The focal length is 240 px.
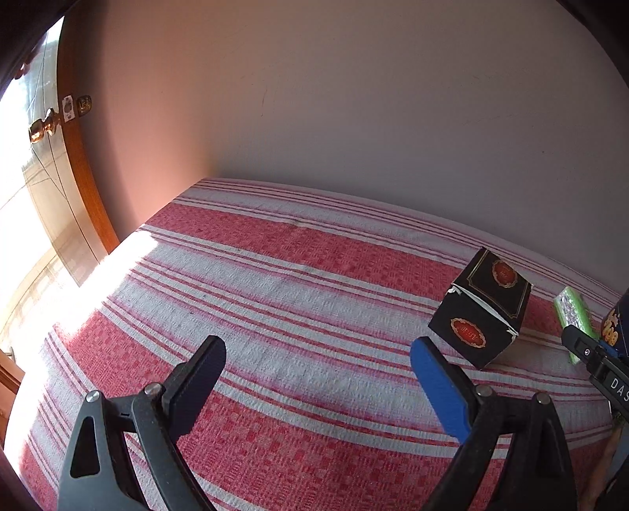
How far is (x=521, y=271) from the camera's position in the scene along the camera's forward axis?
20.9 cm

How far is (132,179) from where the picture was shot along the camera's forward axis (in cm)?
41.8

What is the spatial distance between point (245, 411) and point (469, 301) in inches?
5.66

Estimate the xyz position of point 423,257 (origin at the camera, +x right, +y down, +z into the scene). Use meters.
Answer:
(0.104, -0.012, 0.216)

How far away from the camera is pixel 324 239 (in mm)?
227

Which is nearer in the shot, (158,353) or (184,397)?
(184,397)

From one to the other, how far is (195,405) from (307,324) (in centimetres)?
9.7

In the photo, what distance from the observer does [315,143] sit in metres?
0.278

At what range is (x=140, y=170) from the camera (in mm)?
393

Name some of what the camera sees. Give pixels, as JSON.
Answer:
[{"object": "brass knob", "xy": [43, 130]}, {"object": "green pack", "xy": [574, 314]}]

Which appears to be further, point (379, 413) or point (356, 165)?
point (356, 165)

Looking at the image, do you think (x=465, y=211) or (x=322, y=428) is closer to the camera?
(x=322, y=428)

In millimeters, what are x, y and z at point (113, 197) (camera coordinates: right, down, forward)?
(-582, -208, 488)

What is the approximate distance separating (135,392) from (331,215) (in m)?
0.244

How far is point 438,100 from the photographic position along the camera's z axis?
0.633 ft

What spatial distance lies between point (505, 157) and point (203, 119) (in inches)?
16.68

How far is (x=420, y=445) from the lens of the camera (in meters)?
0.100

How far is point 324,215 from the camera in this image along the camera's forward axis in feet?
0.845
